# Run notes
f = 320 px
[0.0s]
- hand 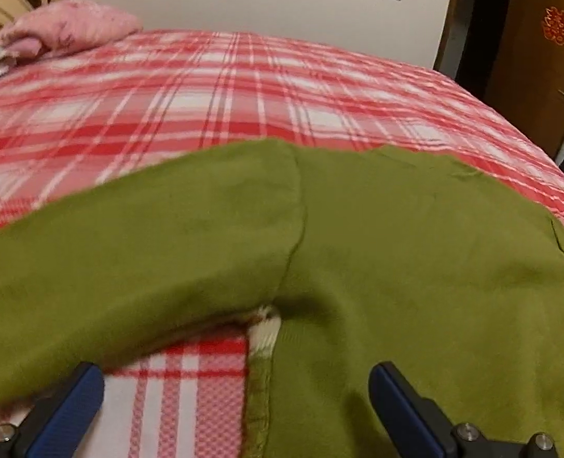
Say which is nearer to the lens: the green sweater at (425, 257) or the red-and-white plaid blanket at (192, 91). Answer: the green sweater
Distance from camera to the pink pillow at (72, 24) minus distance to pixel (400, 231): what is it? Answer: Around 439mm deeper.
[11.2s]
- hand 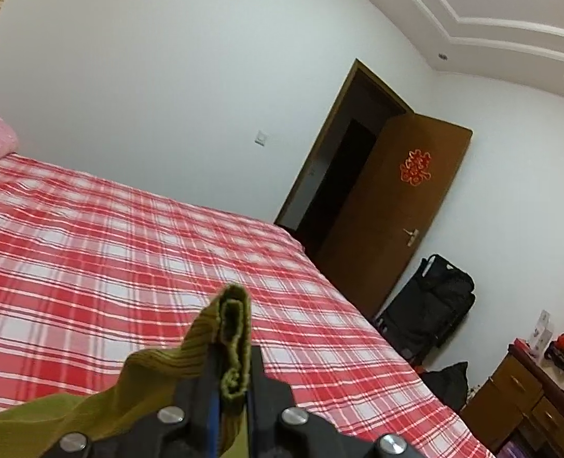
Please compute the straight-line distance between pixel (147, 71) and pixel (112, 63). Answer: 233mm or so.
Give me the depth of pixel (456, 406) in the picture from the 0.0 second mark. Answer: Looks like 115mm.
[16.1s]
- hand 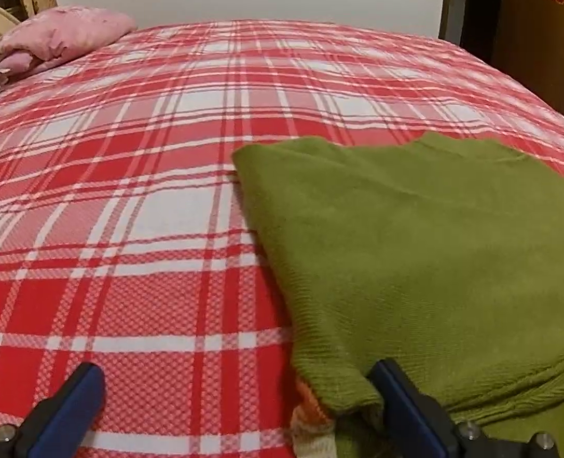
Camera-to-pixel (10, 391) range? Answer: 85mm or so.
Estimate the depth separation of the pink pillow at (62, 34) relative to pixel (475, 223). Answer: My estimate is 424mm.
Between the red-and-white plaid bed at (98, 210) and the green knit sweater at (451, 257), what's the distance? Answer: I get 205mm.
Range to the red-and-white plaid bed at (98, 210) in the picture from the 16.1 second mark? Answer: About 174mm from the camera.
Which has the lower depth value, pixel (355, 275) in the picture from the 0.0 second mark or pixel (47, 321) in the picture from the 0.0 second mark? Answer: Should be pixel (47, 321) in the picture from the 0.0 second mark.
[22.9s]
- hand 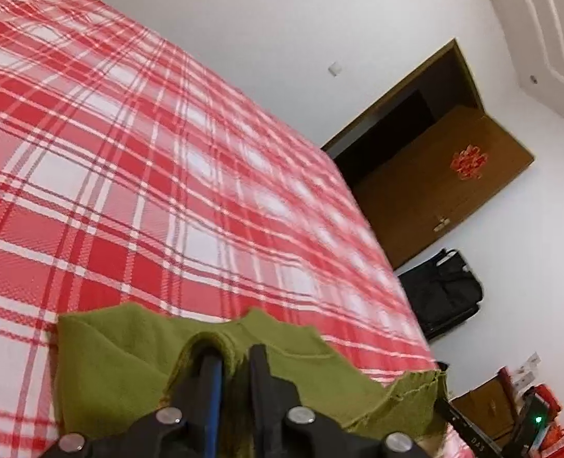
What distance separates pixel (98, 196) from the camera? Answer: I'd say 237mm.
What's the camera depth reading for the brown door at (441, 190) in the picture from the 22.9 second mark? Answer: Looks like 2509mm.
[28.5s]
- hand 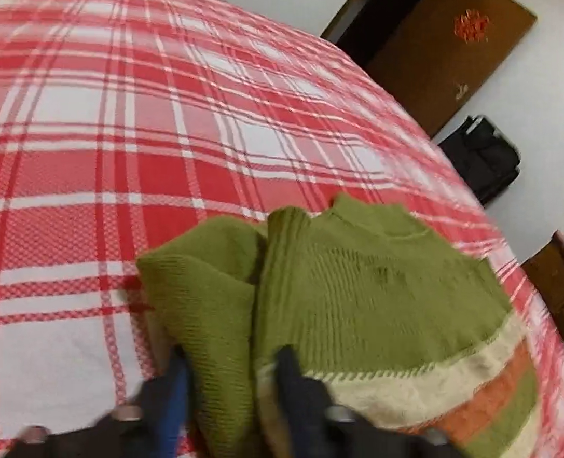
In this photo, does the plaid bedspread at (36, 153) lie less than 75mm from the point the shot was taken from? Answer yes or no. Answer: No
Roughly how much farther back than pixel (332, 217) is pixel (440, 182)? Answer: Estimated 353mm.
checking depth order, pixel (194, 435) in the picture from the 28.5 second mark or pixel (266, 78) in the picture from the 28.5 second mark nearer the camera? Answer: That would be pixel (194, 435) in the picture from the 28.5 second mark.
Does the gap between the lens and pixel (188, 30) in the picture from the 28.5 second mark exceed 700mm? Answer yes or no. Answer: No
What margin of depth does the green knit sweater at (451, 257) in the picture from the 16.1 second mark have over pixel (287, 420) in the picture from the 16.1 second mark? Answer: By about 53mm.
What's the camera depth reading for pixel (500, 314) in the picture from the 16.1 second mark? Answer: Estimated at 124mm.
